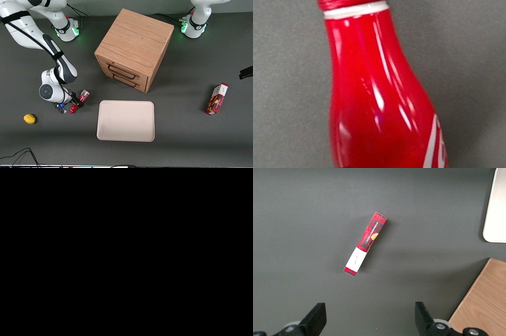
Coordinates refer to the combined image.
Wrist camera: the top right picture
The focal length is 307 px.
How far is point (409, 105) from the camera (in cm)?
13.3
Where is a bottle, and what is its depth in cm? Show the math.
Location: (382, 151)
Edges: (330, 129), (434, 111)
Apparent size = √((434 − 330)² + (129 − 111)²) = 106 px
Actual size ≈ 4.8 cm
Distance = focal length × actual size ÷ apparent size = 307 × 4.8 ÷ 106 = 13.9 cm
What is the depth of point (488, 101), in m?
0.161
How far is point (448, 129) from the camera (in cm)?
16.6
